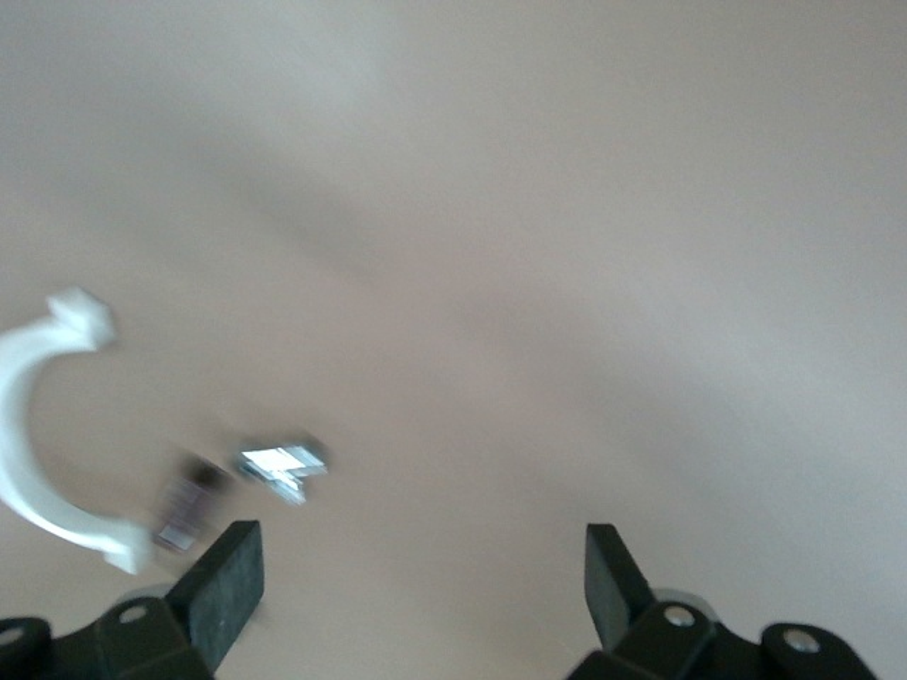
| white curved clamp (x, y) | x=12, y=441 |
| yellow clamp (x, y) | Not in the image |
